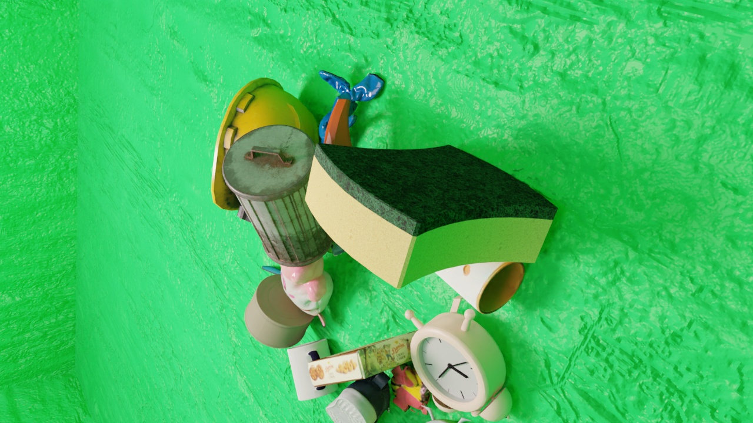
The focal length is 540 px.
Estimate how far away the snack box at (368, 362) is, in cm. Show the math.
Opposite edges: (310, 378), (410, 348)
Real span ≈ 16.3 cm
Apparent span = √((410 - 310)² + (378 - 348)²) = 104 px
Depth = focal length × real span / apparent span = 540 × 16.3 / 104 = 84.6 cm
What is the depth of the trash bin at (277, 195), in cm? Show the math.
Opposite edges: (263, 126), (289, 266)
Real span ≈ 21.2 cm
Apparent span = √((289 - 263)² + (266 - 126)²) = 142 px
Depth = focal length × real span / apparent span = 540 × 21.2 / 142 = 80.6 cm
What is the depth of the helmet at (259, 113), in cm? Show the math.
Opposite edges: (212, 199), (312, 113)
Real span ≈ 23.7 cm
Apparent span = √((312 - 212)² + (199 - 113)²) = 132 px
Depth = focal length × real span / apparent span = 540 × 23.7 / 132 = 97.0 cm
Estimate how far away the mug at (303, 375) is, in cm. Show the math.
Opposite edges: (306, 343), (318, 397)
Real span ≈ 10.5 cm
Apparent span = √((318 - 306)² + (397 - 343)²) = 55 px
Depth = focal length × real span / apparent span = 540 × 10.5 / 55 = 103.1 cm
